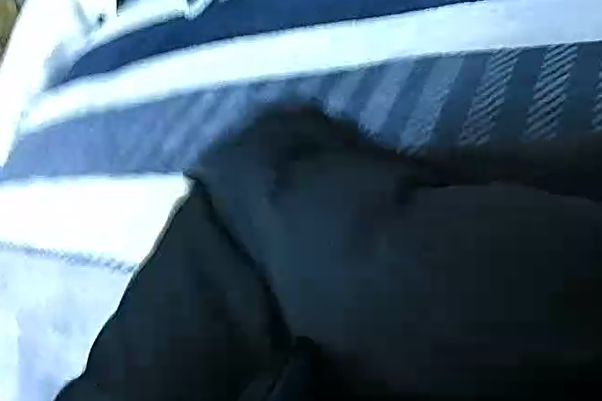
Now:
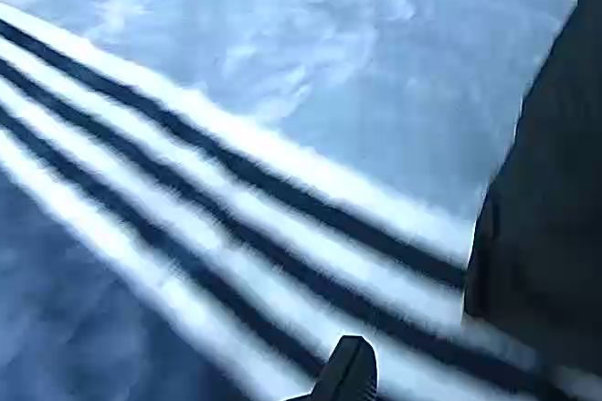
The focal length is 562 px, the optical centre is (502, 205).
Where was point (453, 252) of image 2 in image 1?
out of view
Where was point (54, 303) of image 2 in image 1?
out of view
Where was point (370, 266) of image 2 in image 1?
out of view
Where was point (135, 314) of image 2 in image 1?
out of view
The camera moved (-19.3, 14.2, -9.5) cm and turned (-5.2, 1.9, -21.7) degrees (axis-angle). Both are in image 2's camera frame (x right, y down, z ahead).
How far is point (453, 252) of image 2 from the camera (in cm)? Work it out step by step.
Match in image 1: out of view, so can't triangulate
Estimated depth ~ 19.6 cm
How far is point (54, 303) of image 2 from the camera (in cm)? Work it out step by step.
Match in image 1: out of view, so can't triangulate
Estimated depth ~ 16.4 cm
